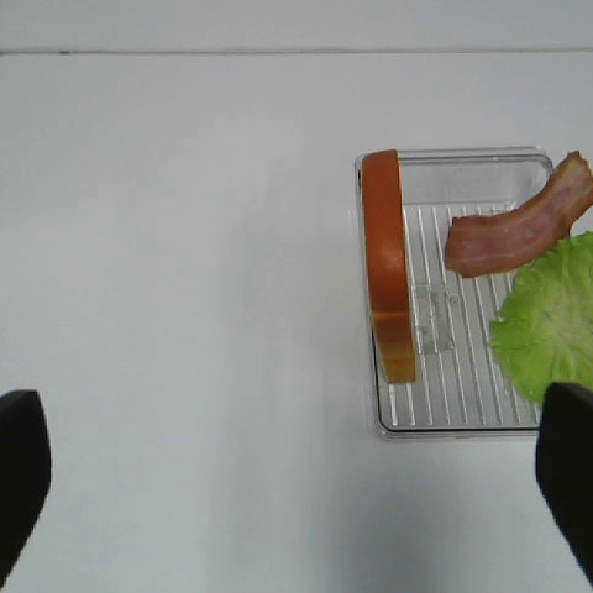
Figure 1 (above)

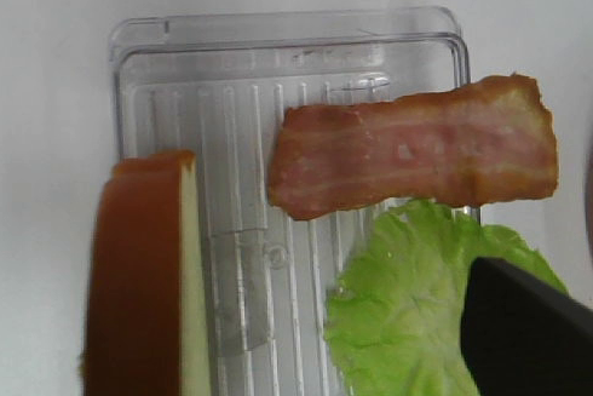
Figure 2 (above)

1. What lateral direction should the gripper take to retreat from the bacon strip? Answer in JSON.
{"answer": "left"}
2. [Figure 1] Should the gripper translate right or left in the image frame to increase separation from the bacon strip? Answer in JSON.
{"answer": "left"}
